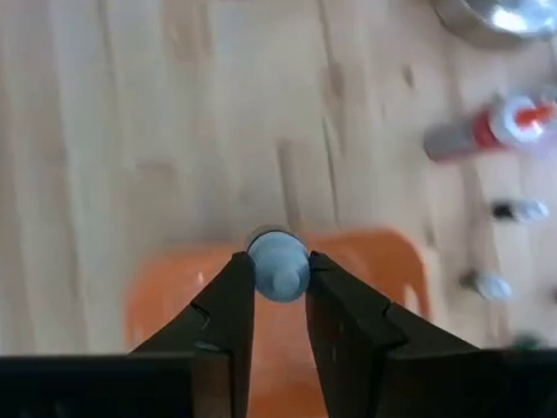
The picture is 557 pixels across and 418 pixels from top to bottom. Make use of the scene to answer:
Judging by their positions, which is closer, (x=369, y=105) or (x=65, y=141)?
(x=65, y=141)

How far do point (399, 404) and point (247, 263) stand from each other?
0.05 metres

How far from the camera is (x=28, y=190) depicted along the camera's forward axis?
31.0cm

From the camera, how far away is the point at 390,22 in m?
0.36

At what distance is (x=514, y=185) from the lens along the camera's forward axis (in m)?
0.37

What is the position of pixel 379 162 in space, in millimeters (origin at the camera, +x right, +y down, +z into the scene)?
(89, -41, 356)

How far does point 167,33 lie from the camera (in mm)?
332

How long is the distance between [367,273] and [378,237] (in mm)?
69

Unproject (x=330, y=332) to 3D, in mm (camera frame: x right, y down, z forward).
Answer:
(11, 27, 88)

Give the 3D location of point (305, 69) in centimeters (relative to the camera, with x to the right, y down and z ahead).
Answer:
(2.3, -12.4, 34.9)

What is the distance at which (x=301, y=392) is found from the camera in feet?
1.07

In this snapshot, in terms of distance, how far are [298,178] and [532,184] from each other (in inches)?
8.63

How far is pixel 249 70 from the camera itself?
1.119 feet

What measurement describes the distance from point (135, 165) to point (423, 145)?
0.26m

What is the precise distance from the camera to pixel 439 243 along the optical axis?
1.185 feet

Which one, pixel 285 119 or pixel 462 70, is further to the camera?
pixel 462 70

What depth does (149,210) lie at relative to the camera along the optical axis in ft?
1.06

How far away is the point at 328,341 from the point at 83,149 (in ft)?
0.98

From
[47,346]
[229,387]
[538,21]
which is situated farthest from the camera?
[538,21]

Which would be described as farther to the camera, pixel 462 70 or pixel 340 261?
pixel 462 70

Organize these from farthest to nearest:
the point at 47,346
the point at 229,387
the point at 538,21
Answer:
1. the point at 538,21
2. the point at 47,346
3. the point at 229,387

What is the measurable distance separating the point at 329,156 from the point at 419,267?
124 mm

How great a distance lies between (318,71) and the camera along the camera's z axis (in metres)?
0.35
